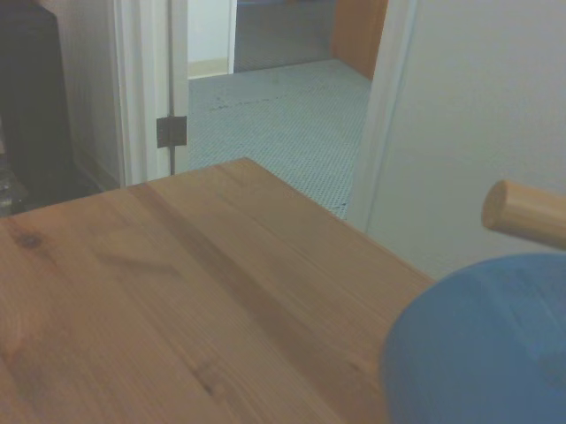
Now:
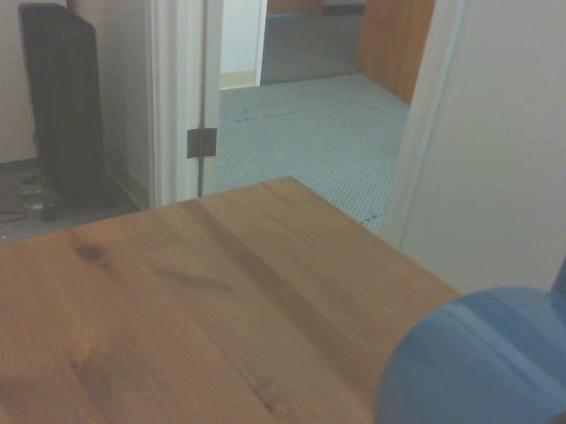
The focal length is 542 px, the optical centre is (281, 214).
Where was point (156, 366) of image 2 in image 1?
[91, 353]
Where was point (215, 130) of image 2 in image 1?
[185, 118]
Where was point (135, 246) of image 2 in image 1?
[78, 232]
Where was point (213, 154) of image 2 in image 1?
[184, 142]
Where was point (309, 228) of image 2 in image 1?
[262, 208]
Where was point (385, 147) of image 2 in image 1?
[360, 132]
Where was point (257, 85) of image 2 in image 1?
[231, 73]
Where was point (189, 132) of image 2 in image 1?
[158, 121]
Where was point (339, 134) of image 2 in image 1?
[314, 120]
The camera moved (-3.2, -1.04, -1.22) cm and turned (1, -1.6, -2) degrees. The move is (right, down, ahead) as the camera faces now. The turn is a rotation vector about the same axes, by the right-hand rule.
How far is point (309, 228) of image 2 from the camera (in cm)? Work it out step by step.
In image 1: (262, 208)
Lens distortion: small
Corrected for the turn = (262, 208) rotated by (-1, 1.6, 2) degrees = (277, 217)
Shift in x = 277 - 309 = -32 px
Pixels from centre = 277 - 281 = -4 px
Depth = (focal length * move right - pixels from centre * move ahead) / shift = (542 * (-3.2) - (-4) * (-1.22)) / (-32) = (-1734.4 - 4.88) / (-32) = -1739.28 / (-32) = 54.4 cm
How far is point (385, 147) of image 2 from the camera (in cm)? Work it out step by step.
In image 1: (360, 132)
Lens distortion: small
Corrected for the turn = (360, 132) rotated by (-1, 1.6, 2) degrees = (378, 144)
Shift in x = 378 - 385 = -7 px, too small to triangulate
Depth ≈ 253.5 cm
